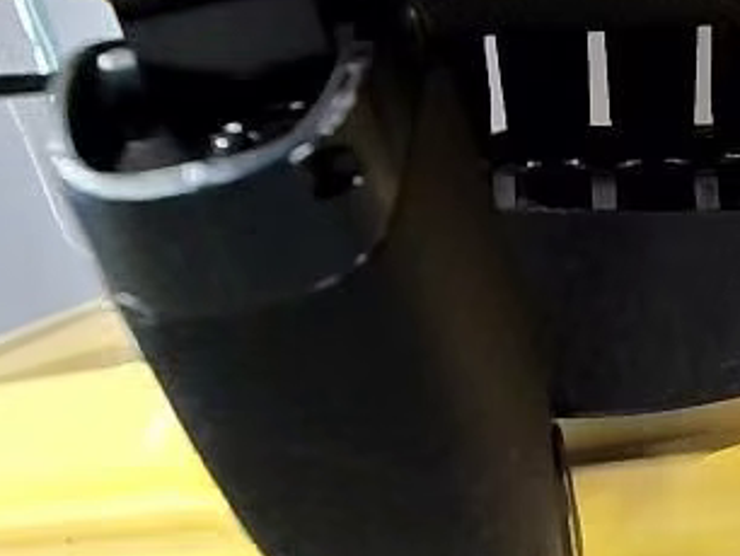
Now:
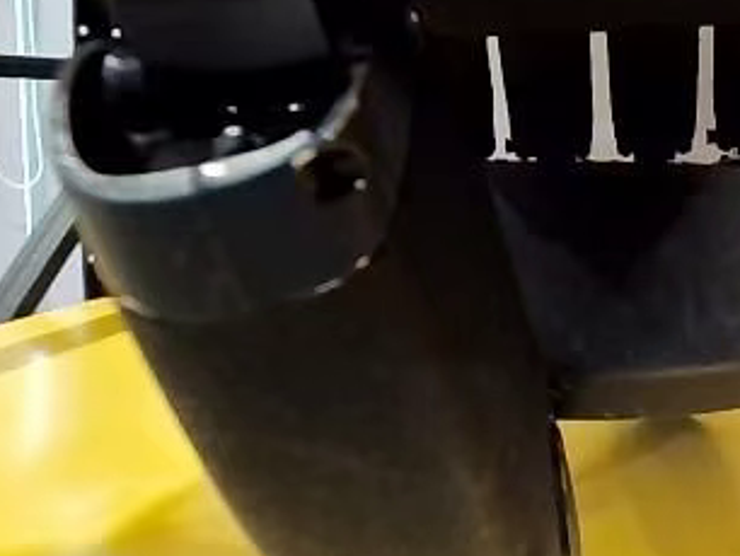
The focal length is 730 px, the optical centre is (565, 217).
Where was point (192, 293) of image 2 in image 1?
on the gripper
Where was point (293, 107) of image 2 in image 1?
on the gripper
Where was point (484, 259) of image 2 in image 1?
on the gripper
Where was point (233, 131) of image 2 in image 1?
on the gripper
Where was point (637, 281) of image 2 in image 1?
moved
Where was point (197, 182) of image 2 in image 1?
on the gripper
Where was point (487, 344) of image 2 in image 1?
on the gripper
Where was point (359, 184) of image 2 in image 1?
on the gripper
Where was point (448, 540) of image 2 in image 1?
on the gripper
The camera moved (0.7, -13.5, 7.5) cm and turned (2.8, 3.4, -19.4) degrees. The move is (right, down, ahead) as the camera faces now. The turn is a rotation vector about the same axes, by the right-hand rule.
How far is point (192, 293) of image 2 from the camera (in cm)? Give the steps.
Same point in image 1: it moves with the camera, so can't triangulate
Depth by eye ≈ 5.8 cm
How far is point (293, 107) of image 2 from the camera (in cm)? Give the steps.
Same point in image 1: it moves with the camera, so can't triangulate
Depth by eye ≈ 6.0 cm
